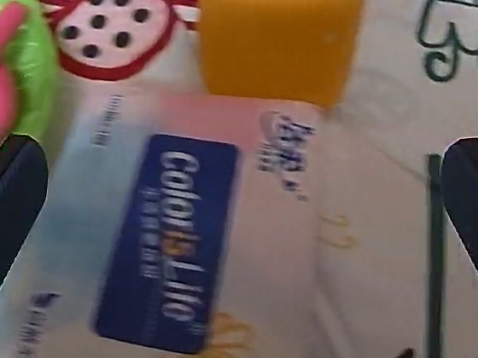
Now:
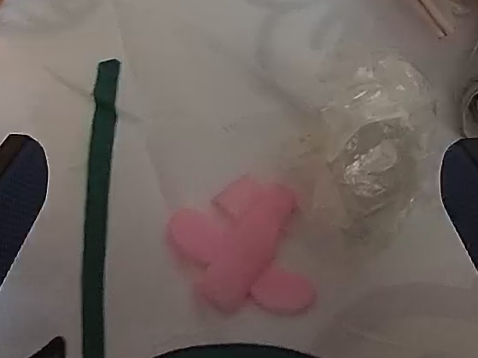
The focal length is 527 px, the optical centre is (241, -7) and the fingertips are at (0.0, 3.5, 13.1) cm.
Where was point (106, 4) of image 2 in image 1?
[422, 111]
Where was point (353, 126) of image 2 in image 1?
out of view
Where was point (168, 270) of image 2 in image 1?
out of view
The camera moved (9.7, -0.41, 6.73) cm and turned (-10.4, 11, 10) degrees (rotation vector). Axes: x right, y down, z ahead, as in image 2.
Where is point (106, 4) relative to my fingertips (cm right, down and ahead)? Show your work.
Match in image 1: (422, 111)
Lens distortion: too large to triangulate
Depth by eye: about 19.3 cm
Right of the camera: about -5.1 cm
Down from the camera: about 0.4 cm
Offset = (right, down, depth) - fingertips = (-5.1, 0.4, 19.3) - (0.0, 3.5, 13.1) = (-5.1, -3.1, 6.2) cm
Is that point where the fingertips would close? no
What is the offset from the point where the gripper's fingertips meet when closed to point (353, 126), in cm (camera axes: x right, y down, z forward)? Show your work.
Match in image 1: out of view, so can't triangulate
Depth by eye: about 11.9 cm
Right of the camera = (x - centre x) * depth / focal length = (353 - 241) * 11.9 / 527 = 2.5 cm
Down from the camera = (y - centre y) * depth / focal length = (126 - (-7)) * 11.9 / 527 = 3.0 cm
Offset = (right, down, depth) - fingertips = (2.5, 3.0, 11.9) - (0.0, 3.5, 13.1) = (2.5, -0.5, -1.2) cm
Is that point where the fingertips would close? maybe
